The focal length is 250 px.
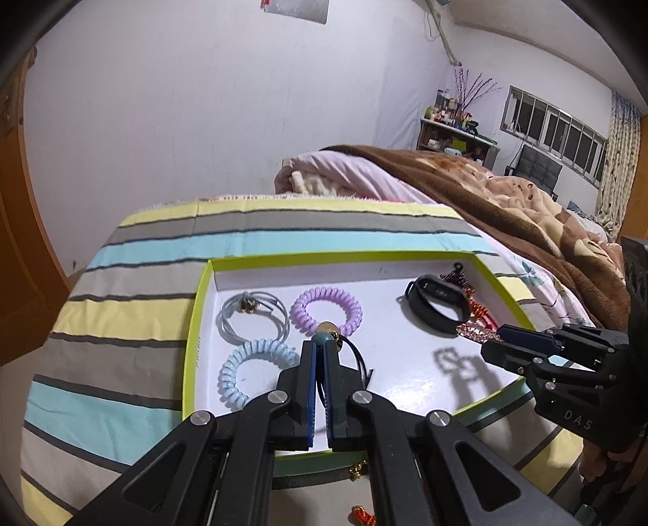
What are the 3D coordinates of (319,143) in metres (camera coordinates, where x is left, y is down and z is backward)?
(0.014, -0.855, -1.362)

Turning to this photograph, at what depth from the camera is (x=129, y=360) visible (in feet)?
0.47

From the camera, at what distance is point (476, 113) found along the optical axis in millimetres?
1690

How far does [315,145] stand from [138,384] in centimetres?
152.6

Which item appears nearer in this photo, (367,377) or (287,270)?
(367,377)

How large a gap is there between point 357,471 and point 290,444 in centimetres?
8.4

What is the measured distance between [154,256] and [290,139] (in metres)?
1.25

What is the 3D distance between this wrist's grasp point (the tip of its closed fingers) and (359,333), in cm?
6.8

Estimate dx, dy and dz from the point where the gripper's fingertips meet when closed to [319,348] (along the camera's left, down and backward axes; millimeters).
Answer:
(1, -4, 18)

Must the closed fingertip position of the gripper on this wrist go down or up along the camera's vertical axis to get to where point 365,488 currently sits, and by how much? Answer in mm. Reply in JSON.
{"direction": "down", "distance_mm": 85}

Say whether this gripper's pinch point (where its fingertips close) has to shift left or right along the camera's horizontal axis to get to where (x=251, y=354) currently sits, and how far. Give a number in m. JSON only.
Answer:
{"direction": "left", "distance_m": 0.049}

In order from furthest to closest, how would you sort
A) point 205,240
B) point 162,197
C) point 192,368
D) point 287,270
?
1. point 162,197
2. point 205,240
3. point 287,270
4. point 192,368

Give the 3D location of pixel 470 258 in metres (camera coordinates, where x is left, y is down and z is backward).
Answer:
(-0.174, -0.029, -0.252)

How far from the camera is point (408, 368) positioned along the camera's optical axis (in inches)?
6.72

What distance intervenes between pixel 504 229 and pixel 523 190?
1.751 feet

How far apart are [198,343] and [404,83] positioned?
2.22m

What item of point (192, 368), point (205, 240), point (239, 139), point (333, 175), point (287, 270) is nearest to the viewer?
point (192, 368)

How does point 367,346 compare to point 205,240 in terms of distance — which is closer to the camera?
point 367,346

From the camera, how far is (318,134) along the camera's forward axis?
131.6cm

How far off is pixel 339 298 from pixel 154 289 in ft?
0.58

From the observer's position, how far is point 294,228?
30.2 cm

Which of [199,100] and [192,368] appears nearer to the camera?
[192,368]

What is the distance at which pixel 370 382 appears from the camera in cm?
16.0

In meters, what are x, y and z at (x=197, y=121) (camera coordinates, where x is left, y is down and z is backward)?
(0.557, -0.722, -0.842)

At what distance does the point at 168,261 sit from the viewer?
0.23m

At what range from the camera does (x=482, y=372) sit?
0.554 ft

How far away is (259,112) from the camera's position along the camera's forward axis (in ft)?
3.30
